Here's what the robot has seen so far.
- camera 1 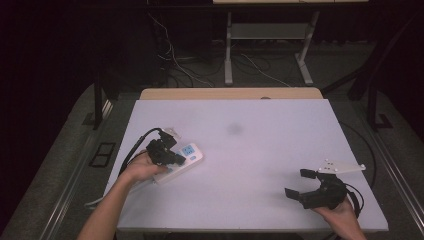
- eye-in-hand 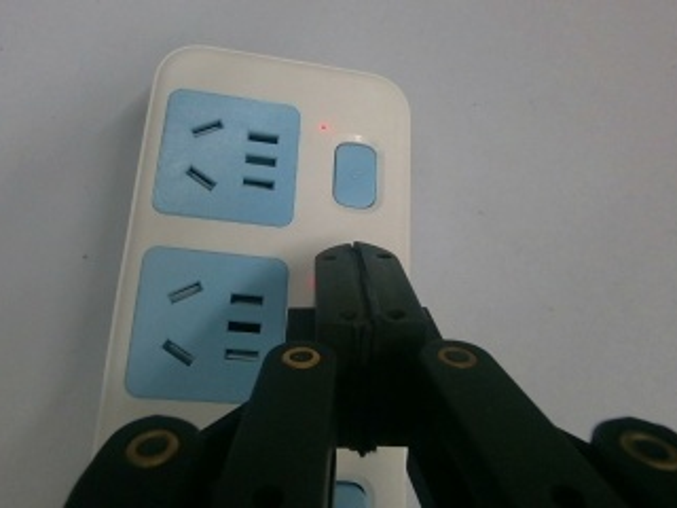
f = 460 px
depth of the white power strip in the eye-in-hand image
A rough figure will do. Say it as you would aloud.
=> One hundred eleven millimetres
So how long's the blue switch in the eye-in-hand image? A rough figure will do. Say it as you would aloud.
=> Nineteen millimetres
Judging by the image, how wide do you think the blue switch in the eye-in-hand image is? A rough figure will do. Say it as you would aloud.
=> Eleven millimetres
